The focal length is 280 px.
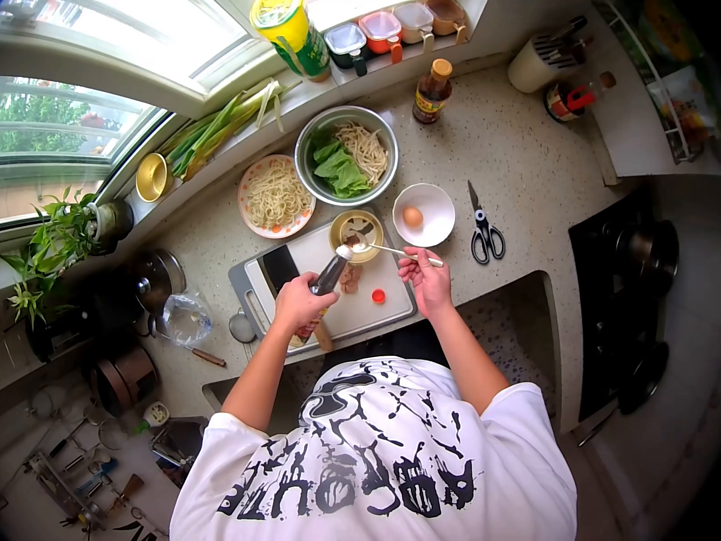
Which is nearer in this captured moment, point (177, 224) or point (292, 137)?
point (292, 137)

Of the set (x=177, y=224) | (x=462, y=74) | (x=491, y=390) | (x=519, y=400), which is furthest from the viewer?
(x=177, y=224)

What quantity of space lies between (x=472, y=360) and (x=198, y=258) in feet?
2.487

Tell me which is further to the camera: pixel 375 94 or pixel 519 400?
pixel 375 94

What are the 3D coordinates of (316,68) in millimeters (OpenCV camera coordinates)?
(-67, -340, 375)

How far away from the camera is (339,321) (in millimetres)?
699

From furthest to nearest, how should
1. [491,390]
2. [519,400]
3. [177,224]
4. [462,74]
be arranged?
[177,224] > [462,74] > [491,390] > [519,400]

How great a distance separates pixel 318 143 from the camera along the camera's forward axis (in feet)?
1.908

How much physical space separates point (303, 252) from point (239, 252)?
0.629 ft

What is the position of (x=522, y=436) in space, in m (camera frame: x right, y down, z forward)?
(0.221, 0.219, 0.275)

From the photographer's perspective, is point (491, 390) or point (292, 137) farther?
point (292, 137)

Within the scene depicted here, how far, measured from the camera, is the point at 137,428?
72.0 centimetres

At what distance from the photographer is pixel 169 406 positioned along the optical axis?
93.7cm

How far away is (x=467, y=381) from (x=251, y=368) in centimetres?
37.6

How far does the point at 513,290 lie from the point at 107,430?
2.047 meters

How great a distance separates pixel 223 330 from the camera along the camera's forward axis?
759 millimetres

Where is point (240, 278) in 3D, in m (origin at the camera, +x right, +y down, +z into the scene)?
(-0.326, 0.022, 0.708)

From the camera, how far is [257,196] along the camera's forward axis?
0.613 m

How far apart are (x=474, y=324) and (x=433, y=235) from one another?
1.100m

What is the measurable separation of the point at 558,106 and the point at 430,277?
0.565 meters

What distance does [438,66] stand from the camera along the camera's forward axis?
1.098 feet

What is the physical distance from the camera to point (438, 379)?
51.7 cm

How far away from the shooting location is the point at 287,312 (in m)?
0.498
